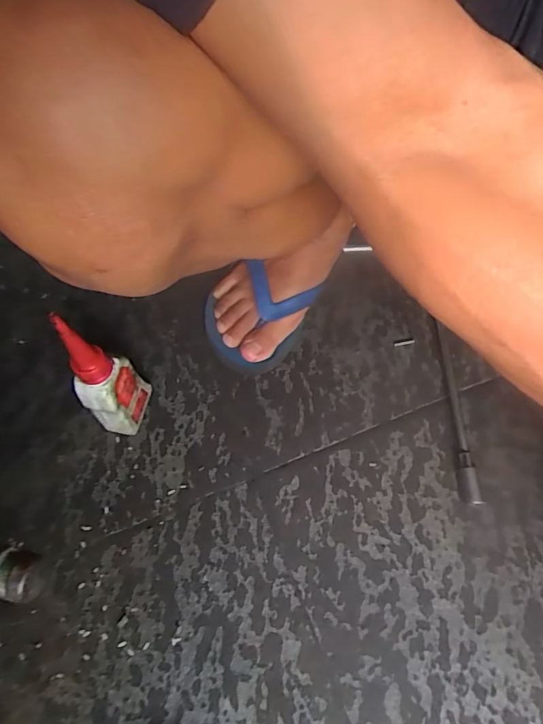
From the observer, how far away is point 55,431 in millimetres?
497

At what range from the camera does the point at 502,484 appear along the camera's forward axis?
0.475 metres

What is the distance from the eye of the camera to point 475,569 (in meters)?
0.440

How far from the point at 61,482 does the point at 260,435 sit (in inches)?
7.96

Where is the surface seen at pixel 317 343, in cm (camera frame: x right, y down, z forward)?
(5.1, -2.0, 53.7)

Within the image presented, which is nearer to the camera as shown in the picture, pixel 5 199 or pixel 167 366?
pixel 5 199

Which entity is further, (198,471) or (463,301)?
(198,471)

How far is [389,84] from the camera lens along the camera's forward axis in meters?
0.157

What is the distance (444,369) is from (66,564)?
1.383 feet

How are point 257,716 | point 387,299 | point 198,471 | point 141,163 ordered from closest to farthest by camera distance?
point 141,163
point 257,716
point 198,471
point 387,299

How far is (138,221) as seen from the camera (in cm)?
17.5

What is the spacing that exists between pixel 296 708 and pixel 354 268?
442 millimetres

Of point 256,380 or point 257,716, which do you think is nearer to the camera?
point 257,716

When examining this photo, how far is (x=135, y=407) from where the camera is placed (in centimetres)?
47.7

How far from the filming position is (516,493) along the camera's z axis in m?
0.472

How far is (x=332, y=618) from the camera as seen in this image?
42.7 cm

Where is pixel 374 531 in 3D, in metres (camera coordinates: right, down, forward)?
(0.098, 0.160, 0.456)

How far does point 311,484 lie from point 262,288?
0.681 feet

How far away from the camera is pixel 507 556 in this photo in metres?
0.447

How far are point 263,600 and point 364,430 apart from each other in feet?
0.615

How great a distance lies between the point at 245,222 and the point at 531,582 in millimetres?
420

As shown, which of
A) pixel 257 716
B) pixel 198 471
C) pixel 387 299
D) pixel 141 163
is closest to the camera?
pixel 141 163

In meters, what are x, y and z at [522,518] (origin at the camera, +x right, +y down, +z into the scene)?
(0.241, 0.150, 0.462)
